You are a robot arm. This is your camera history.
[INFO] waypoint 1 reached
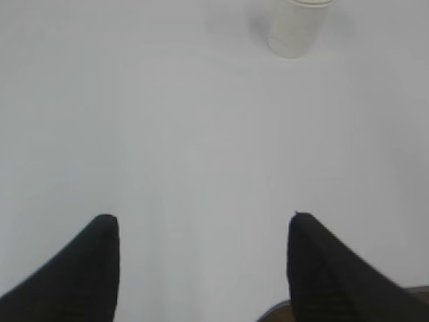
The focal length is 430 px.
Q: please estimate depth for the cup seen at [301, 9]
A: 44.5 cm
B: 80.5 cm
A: A
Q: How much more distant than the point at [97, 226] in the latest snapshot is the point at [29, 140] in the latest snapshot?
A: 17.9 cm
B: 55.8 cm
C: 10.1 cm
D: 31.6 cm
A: D
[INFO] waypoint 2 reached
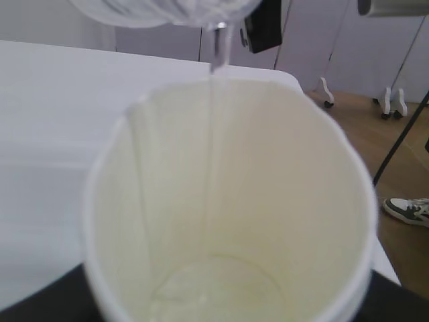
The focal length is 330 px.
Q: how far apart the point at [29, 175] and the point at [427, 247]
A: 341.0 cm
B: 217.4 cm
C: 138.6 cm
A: C
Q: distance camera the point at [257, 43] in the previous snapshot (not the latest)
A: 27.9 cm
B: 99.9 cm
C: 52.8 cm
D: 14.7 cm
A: C
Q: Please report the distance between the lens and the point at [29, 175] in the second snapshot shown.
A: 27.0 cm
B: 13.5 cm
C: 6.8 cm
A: A
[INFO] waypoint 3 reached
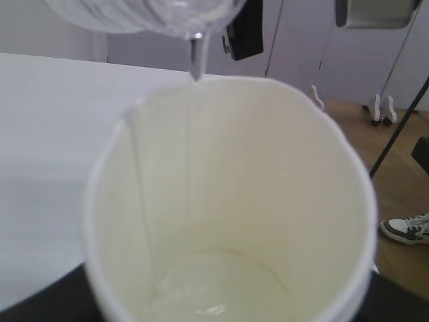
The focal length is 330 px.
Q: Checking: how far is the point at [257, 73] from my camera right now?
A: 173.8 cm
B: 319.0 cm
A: A
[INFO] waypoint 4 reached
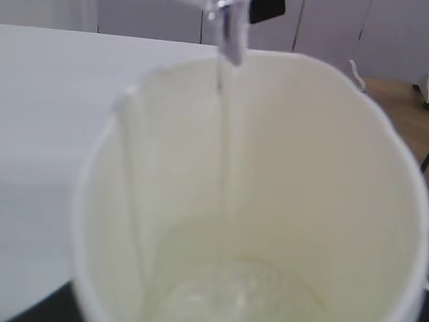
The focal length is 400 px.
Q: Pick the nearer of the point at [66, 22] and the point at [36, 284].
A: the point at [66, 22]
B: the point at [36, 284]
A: B
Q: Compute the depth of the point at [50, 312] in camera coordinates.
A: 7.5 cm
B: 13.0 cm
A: A
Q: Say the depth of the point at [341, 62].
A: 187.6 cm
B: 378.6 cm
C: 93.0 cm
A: A
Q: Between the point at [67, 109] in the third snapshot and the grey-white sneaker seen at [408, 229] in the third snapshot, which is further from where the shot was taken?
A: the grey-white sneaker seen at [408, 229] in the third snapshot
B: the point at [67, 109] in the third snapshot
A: A
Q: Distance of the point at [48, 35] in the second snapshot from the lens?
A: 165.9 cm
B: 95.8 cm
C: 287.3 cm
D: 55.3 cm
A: B
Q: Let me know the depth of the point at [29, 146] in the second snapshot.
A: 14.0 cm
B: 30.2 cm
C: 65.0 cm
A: B
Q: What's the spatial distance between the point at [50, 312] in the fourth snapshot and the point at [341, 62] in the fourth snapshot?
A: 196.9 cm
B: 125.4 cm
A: A
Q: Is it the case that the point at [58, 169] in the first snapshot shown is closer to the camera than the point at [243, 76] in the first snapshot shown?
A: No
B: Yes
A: B
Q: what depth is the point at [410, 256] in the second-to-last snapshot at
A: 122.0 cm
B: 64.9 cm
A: A
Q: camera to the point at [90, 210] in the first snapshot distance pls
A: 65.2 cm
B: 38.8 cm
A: B
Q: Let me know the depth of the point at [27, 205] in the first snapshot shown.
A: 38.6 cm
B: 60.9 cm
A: A
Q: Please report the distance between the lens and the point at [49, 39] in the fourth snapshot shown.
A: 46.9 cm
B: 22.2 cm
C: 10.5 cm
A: A
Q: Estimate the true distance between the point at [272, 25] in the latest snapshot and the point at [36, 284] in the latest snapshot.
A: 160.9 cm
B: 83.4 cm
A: A
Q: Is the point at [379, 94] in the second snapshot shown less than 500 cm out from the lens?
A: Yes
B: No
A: A
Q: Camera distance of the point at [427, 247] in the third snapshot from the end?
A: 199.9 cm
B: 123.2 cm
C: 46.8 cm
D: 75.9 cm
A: B
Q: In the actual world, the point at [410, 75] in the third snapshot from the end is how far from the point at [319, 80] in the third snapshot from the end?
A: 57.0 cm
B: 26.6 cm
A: A
